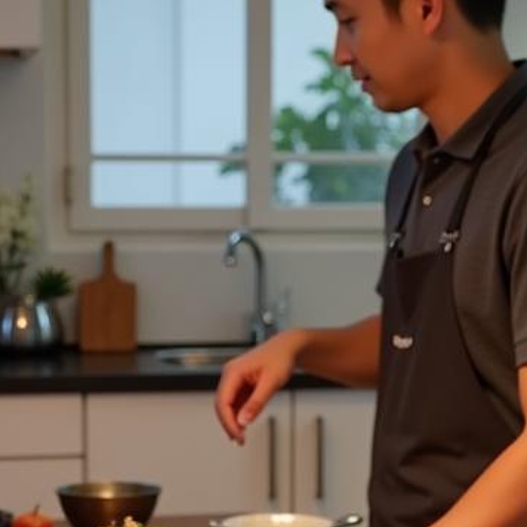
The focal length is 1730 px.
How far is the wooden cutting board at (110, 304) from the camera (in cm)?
479.3
